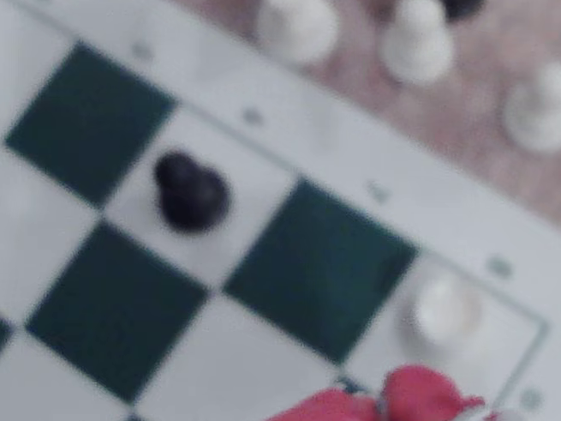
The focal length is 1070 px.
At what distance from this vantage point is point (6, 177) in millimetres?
269

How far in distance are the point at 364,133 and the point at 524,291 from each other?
0.183 feet

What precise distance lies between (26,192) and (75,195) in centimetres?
1.3

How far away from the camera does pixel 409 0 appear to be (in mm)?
243

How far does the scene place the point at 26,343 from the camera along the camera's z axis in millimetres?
257

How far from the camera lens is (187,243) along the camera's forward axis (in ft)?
0.853

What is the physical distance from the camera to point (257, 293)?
0.255m

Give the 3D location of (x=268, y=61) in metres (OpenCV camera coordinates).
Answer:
(-0.003, -0.038, 0.270)

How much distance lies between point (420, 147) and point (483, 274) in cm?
3.6

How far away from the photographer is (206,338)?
253mm

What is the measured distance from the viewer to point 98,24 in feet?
0.913

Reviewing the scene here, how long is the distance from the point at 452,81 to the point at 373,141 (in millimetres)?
26

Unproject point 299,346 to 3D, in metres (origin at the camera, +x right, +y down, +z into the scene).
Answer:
(0.004, 0.032, 0.251)

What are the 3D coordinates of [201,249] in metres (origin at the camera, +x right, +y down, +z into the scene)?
(-0.019, 0.009, 0.259)

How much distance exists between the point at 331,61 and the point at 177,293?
7.1 cm

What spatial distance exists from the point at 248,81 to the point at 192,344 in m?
0.068

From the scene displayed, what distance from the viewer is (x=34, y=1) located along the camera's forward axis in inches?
11.10

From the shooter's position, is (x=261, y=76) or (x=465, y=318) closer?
(x=465, y=318)

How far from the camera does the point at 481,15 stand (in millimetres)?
269
